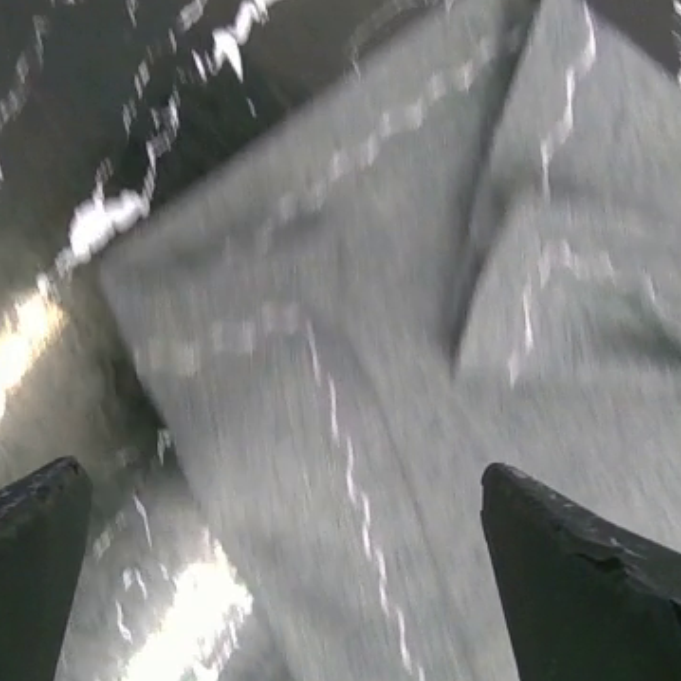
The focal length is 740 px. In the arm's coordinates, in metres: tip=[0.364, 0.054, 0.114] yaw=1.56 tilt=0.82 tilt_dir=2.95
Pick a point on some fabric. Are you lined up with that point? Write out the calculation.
Fabric: at (511, 255)
Spot straight below the gripper: (237, 427)
Error right in the picture ≈ 0.088 m
Error up in the picture ≈ 0.057 m
Picture right, in the arm's axes = (cos(yaw), sin(yaw)) = (cos(1.56), sin(1.56)) = (0.011, 1.000)
Picture up, in the arm's axes = (-sin(yaw), cos(yaw)) = (-1.000, 0.011)
Move = error right · picture right + error up · picture up = 0.088 · (0.011, 1.000) + 0.057 · (-1.000, 0.011) = (-0.056, 0.089) m
New position = tip + move = (0.364, 0.054) + (-0.056, 0.089) = (0.308, 0.143) m
Length of the move = √((-0.056)² + 0.089²) = 0.105 m
Lined up (within 0.02 m)? 0.105 ≥ 0.02, so no
